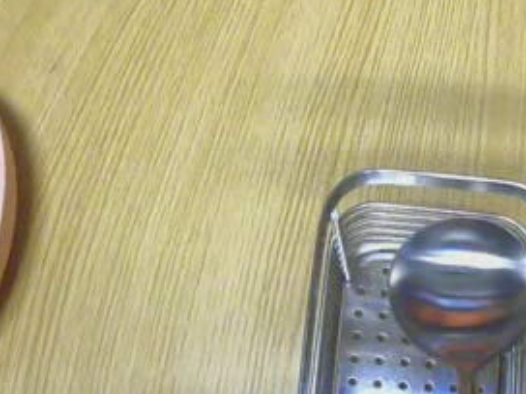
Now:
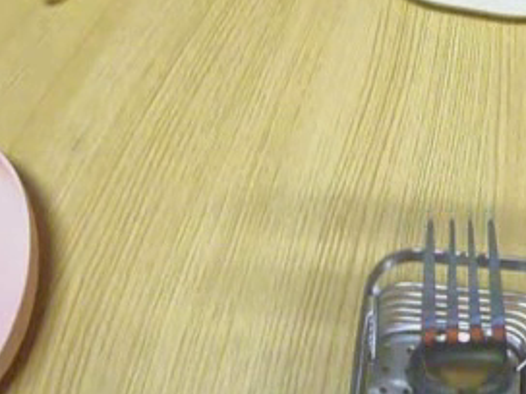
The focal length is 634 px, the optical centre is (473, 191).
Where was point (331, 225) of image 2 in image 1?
[310, 135]
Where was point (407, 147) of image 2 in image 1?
[391, 56]
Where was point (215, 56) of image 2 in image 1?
out of view
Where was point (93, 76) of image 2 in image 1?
out of view
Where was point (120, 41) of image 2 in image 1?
out of view
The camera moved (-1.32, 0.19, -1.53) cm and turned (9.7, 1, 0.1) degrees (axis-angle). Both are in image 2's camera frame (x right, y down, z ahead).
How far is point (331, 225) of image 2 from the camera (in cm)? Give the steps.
Same point in image 1: (310, 135)
Lens distortion: too large to triangulate
Estimated depth ≈ 33.0 cm
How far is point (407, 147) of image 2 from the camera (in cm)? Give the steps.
Same point in image 1: (391, 56)
Lens distortion: too large to triangulate
Estimated depth ≈ 36.7 cm
